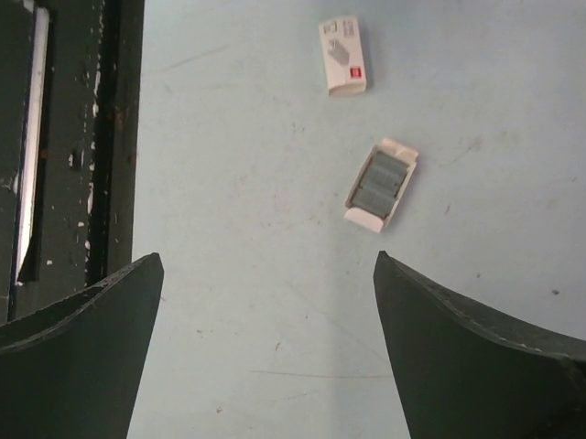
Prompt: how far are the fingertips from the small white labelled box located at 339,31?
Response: around 22.6 centimeters

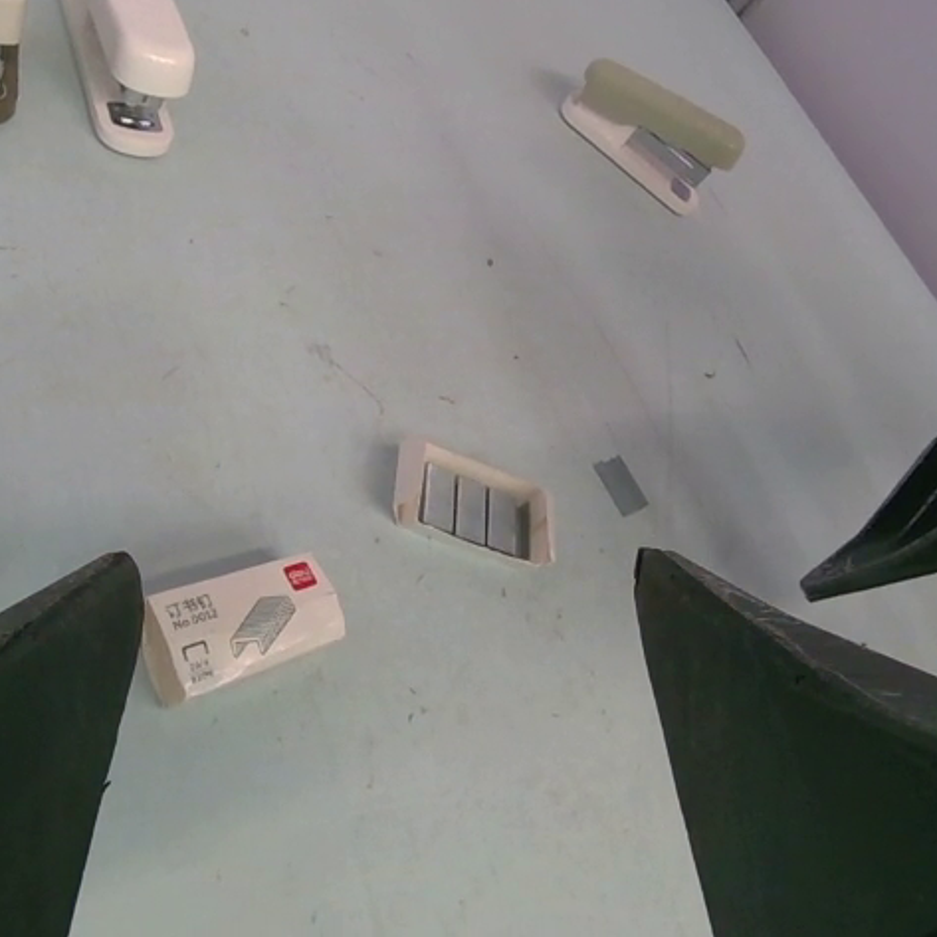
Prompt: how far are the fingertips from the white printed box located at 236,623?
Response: around 10.0 centimeters

